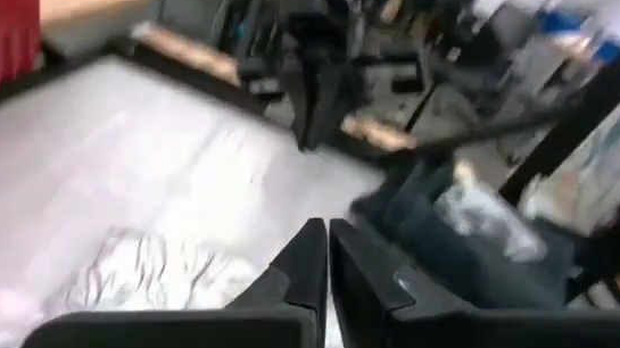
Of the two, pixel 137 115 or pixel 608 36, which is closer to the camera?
pixel 137 115

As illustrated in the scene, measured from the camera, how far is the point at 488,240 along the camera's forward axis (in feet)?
1.507

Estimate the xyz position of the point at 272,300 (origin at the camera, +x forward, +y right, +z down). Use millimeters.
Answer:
(61, -6, 21)

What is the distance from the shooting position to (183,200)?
0.424m

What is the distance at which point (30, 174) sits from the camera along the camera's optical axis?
0.364 metres

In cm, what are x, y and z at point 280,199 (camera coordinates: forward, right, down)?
(49.1, -4.0, 3.4)

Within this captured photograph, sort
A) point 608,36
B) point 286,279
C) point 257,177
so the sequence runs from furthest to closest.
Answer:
point 608,36
point 257,177
point 286,279

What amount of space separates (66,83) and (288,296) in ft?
1.896

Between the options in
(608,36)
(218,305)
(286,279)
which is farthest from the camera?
(608,36)

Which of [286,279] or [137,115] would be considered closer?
[286,279]

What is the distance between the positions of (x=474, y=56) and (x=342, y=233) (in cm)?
231.3

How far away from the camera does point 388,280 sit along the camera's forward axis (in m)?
0.069

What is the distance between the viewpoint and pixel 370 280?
6.9 cm

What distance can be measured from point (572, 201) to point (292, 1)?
3.308m

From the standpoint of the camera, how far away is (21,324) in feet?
0.851

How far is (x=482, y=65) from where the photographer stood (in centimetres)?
215.4

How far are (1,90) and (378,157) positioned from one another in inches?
21.57

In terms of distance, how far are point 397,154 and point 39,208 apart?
0.516m

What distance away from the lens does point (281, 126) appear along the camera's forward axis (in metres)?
0.641

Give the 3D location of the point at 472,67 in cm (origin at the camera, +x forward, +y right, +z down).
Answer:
(220.1, 95.3, -62.6)

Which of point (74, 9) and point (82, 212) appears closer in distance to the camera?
point (82, 212)

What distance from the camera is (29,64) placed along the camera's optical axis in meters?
0.462

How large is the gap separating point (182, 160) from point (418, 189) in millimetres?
317
